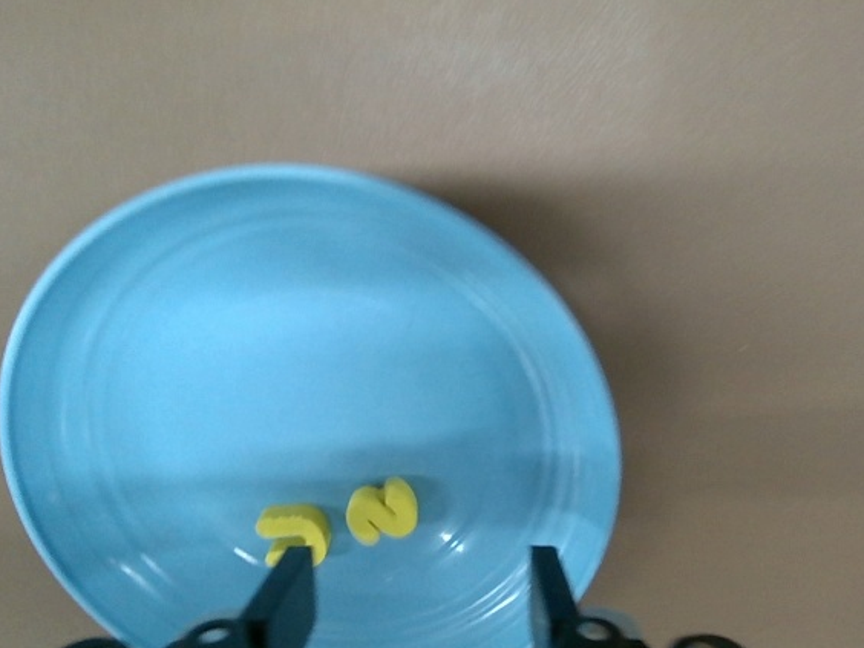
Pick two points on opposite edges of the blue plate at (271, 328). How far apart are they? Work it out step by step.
Actual size ~ 19.2 cm
Edges: (12, 328), (608, 541)
Size in the image = sqrt((608 - 12)**2 + (541 - 328)**2) = 633 px
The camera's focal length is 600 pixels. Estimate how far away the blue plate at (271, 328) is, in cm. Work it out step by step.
Depth = focal length * actual size / size in the image = 600 * 19.2 / 633 = 18.2 cm
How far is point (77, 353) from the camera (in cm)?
18.6
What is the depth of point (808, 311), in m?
0.19
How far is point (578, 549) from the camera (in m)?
0.19
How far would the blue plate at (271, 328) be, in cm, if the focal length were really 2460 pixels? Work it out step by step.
Depth = focal length * actual size / size in the image = 2460 * 19.2 / 633 = 74.6 cm
